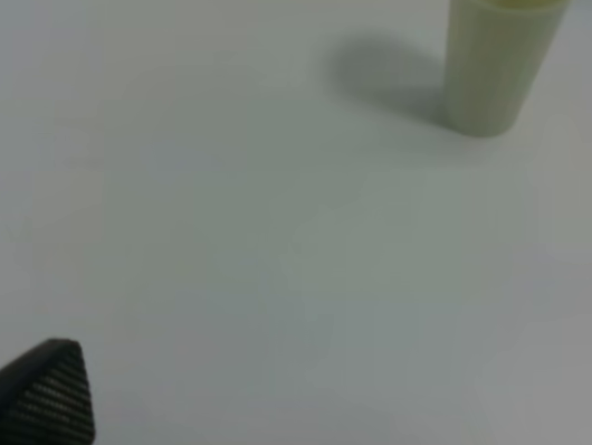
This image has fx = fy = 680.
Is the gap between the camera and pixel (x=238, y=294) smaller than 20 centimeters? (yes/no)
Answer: No
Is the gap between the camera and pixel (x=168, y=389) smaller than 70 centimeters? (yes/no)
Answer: Yes
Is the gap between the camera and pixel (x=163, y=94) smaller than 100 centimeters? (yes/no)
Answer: Yes
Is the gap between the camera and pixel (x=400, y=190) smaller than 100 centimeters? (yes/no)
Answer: Yes
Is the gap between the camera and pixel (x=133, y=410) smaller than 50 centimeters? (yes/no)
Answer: Yes
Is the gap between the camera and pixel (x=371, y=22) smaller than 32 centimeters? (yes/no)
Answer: No
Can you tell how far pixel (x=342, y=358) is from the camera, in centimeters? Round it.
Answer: 36
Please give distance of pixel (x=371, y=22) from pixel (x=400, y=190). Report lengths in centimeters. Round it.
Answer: 18
